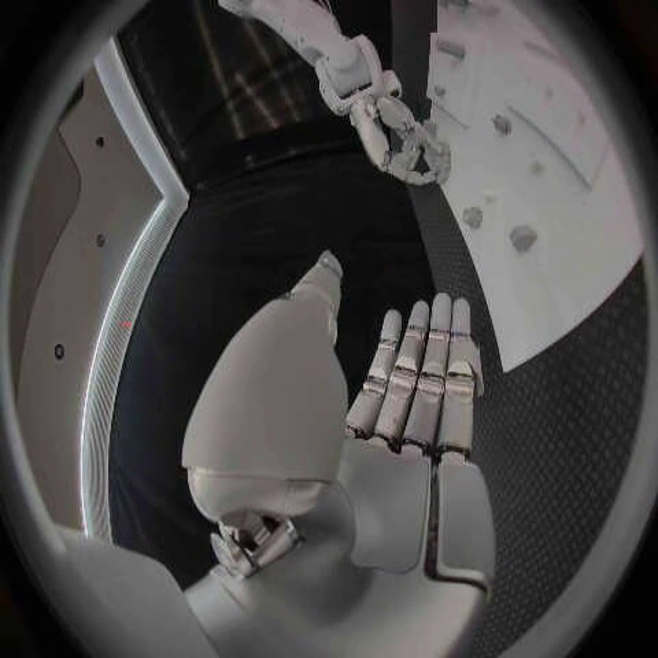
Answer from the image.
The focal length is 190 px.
Operator: Give me the depth of pixel column 250, row 184. Roughly is fine.
Robot: 1322 millimeters
Operator: Say the depth of pixel column 180, row 310. Roughly is fine.
Robot: 896 millimeters
Operator: dist pixel column 366, row 359 to pixel column 185, row 239? Roughly is fine.
Robot: 1580 millimeters
Operator: Quick one: pixel column 265, row 296 or pixel column 185, row 239, which is farther out from the camera?
Robot: pixel column 185, row 239
Operator: Pixel column 366, row 359 is how far from the camera? Roughly is fine.
Robot: 669 millimeters
